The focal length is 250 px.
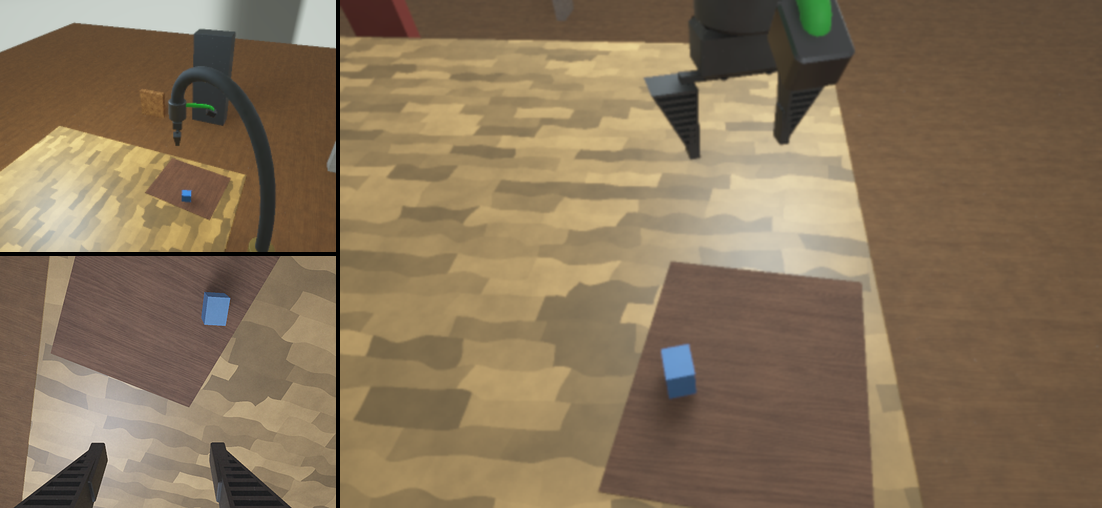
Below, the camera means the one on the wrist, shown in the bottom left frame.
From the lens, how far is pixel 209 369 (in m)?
0.43

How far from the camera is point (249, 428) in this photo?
49.8 cm

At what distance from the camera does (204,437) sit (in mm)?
509

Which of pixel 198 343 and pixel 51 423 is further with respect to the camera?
pixel 51 423

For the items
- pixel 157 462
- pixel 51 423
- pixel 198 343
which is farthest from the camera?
pixel 157 462

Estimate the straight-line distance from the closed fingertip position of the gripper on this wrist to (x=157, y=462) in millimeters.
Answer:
402

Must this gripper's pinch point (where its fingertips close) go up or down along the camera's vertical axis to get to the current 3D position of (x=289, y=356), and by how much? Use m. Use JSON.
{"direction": "up", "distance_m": 0.089}

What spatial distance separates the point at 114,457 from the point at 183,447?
150mm

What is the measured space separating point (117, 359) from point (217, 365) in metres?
0.17

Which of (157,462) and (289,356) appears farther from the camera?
(157,462)

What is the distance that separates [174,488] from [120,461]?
0.14 metres

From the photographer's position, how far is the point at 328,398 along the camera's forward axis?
464 millimetres

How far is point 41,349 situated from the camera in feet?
1.37

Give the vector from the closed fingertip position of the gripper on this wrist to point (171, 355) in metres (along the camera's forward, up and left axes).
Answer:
(0.257, 0.091, -0.013)

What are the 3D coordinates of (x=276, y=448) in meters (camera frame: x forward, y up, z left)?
(0.523, -0.139, -0.226)

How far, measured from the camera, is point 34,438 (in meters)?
0.51

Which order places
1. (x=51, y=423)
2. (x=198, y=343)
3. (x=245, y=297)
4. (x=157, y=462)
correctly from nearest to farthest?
(x=245, y=297)
(x=198, y=343)
(x=51, y=423)
(x=157, y=462)

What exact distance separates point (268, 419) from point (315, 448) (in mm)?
137

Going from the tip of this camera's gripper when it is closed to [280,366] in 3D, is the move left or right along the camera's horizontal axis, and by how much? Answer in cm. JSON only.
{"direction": "right", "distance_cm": 20.0}

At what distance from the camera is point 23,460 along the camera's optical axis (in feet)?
5.04

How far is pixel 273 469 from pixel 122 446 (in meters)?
0.34

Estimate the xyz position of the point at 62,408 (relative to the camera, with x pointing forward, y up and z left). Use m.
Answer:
(0.474, -0.049, 0.200)

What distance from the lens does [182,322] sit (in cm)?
39.5

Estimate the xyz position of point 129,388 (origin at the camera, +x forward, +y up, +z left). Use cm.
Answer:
(45.4, -1.1, 6.9)

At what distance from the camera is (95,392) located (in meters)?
0.46

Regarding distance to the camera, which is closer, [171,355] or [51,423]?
[171,355]

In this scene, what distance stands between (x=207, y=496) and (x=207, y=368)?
0.34 m
